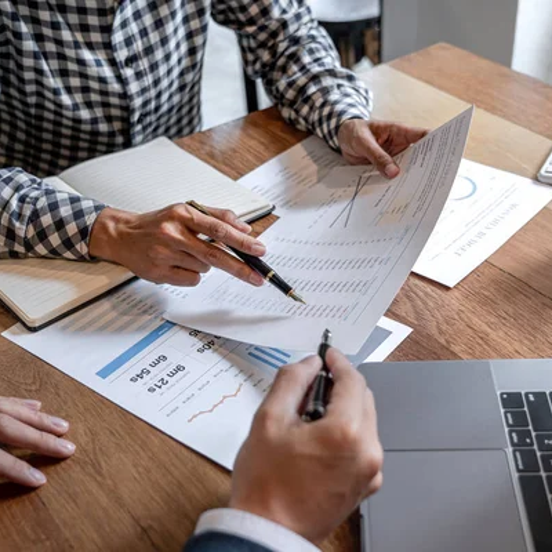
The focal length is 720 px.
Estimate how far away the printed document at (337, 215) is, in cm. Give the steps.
Edges: (166, 317), (471, 108)
Actual span ≈ 40.7 cm
Span in the image = √((471 − 166)² + (317 − 108)²) = 370 px
Distance = focal length × actual span / span in the image = 720 × 40.7 / 370 = 79.2 cm
